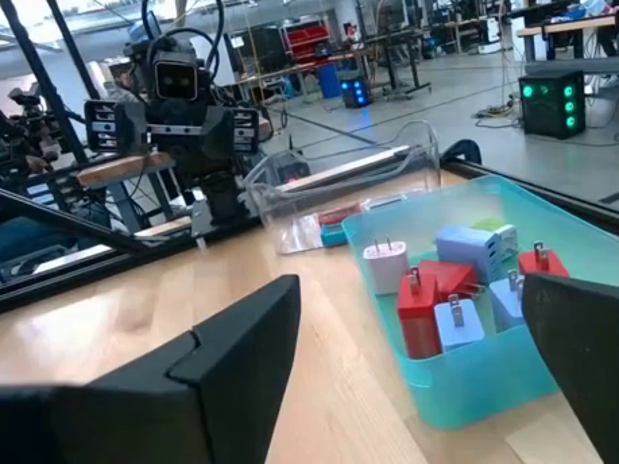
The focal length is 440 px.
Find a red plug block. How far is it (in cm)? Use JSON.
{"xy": [418, 287], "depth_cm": 34.0}
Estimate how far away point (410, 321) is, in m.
0.324
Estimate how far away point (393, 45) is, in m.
5.291
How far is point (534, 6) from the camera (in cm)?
371.4
